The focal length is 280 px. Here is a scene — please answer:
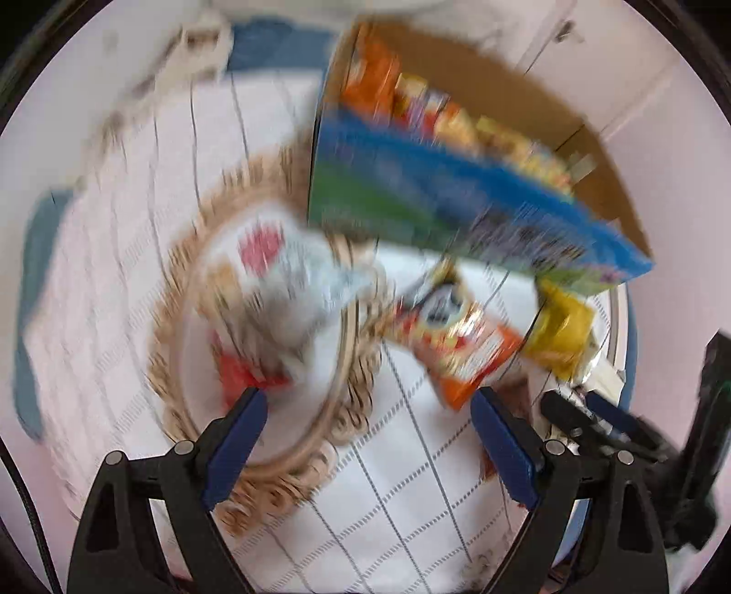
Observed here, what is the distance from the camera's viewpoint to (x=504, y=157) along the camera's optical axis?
0.249m

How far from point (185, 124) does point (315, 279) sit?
0.257 meters

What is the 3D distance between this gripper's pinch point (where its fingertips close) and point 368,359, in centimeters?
8.0

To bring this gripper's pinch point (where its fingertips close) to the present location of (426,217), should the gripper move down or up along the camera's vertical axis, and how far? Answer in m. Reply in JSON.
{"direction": "up", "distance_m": 0.094}

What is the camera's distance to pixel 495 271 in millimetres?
235

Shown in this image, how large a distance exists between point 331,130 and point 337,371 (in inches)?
6.35

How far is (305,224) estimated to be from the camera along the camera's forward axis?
21.2 centimetres

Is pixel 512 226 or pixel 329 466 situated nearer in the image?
pixel 512 226

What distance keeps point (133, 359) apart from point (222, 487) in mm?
203

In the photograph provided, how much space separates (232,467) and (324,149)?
0.141 m

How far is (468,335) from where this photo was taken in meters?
0.200

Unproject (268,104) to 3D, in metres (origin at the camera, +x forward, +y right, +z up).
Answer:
(0.230, -0.105, 0.222)

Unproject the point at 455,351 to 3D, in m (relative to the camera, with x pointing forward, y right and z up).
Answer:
(0.198, 0.065, -0.030)

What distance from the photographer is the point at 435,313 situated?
0.669ft

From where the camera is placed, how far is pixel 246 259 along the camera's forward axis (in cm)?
20.7

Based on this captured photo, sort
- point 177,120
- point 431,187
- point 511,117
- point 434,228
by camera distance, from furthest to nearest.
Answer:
point 511,117, point 177,120, point 434,228, point 431,187

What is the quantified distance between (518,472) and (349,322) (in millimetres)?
163

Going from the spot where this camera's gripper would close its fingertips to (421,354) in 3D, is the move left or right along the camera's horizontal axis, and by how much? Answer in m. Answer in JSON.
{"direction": "right", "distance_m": 0.042}

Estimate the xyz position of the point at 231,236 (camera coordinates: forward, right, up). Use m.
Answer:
(0.207, -0.110, 0.061)

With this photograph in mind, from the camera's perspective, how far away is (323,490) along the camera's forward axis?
0.642 feet

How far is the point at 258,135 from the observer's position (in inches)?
8.70

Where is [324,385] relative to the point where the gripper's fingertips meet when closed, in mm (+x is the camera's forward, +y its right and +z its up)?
(75, -31, -22)

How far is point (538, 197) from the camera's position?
12.8cm

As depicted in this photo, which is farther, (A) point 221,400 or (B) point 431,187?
(A) point 221,400

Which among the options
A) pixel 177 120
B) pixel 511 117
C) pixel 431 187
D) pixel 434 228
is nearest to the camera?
pixel 431 187

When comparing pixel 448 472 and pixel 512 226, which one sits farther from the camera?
pixel 448 472

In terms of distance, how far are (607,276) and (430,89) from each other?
28.6 cm
